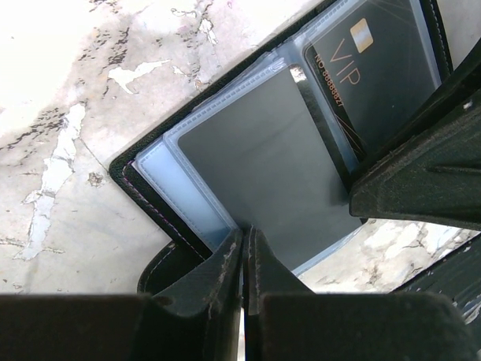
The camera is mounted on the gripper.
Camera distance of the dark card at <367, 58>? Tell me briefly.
The depth of the dark card at <367, 58> is 14.4 cm.
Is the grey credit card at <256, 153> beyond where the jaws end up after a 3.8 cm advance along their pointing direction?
no
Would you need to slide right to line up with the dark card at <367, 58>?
yes
